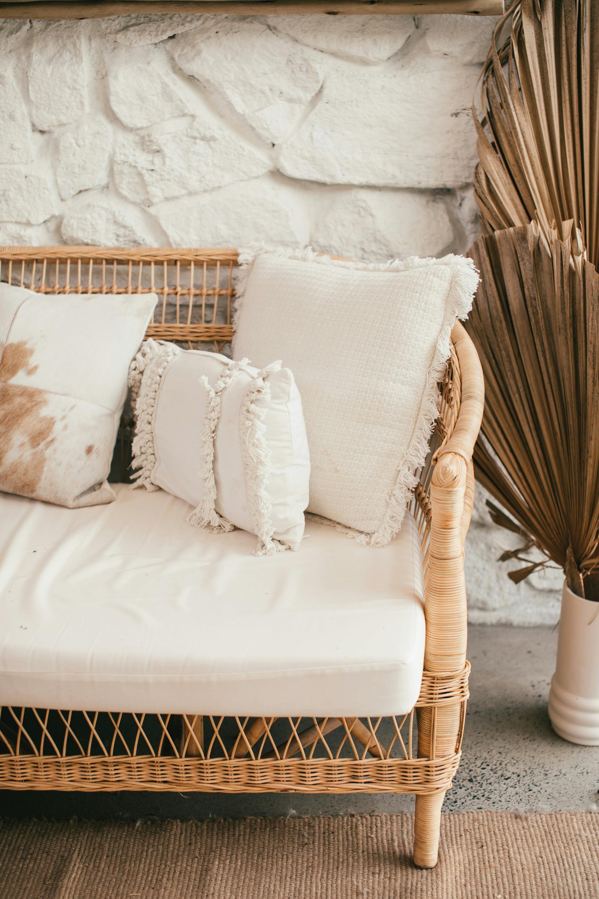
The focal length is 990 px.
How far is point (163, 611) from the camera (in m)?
1.467
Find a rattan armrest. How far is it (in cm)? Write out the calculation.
Position in the image: (452, 520)
Opposite edges: (441, 670), (465, 331)
Size in pixels = √((465 − 441)² + (670 − 331)²) = 340 px
True size ≈ 50.1 cm
Depth = focal length × true size / size in pixels = 990 × 50.1 / 340 = 145.9 cm
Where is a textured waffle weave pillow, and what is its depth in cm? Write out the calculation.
Position in the image: (356, 368)
Opposite edges: (338, 260), (386, 540)
Size in pixels = √((386 − 338)² + (540 − 260)²) = 284 px
True size ≈ 48.6 cm
Depth = focal length × true size / size in pixels = 990 × 48.6 / 284 = 169.4 cm
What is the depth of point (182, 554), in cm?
163.4
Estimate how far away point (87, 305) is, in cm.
186.4
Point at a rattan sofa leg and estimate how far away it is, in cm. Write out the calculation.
Position in the image: (427, 829)
Opposite edges: (424, 866), (430, 793)
Size in pixels = √((430 − 424)² + (866 − 793)²) = 73 px
True size ≈ 11.6 cm
Depth = focal length × true size / size in pixels = 990 × 11.6 / 73 = 157.3 cm
